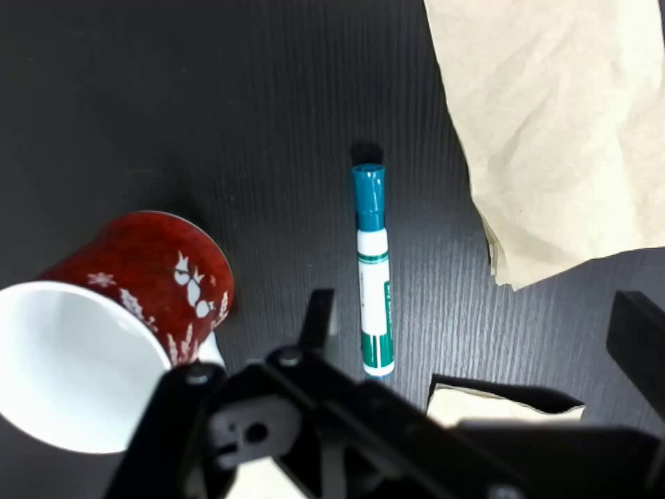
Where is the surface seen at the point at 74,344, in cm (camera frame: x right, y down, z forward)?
(-13.9, 5.2, 28.9)

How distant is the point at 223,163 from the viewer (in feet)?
0.96

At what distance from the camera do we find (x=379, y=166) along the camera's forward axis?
27.0 cm

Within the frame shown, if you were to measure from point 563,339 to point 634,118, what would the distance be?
140 mm

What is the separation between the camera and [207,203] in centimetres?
30.4

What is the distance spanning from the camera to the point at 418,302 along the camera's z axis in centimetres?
31.5

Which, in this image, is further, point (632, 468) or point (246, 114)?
point (246, 114)

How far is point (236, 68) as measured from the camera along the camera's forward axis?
27.2cm

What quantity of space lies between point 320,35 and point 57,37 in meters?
0.14

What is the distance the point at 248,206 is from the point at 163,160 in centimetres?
5.3

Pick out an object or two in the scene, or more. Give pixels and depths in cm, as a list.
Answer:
- counter (261, 125): 28.2 cm
- mug (154, 267): 25.6 cm
- paper sheet (566, 152): 26.6 cm
- pen (373, 278): 29.0 cm

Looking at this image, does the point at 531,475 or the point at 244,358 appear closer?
the point at 531,475

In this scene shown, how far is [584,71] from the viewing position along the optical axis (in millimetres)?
249

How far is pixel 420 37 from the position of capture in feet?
0.83

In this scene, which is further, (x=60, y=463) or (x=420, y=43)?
(x=60, y=463)

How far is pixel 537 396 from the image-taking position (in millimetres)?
333

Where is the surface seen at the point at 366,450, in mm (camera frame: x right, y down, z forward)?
(6, 34, 84)

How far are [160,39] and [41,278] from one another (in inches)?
5.23
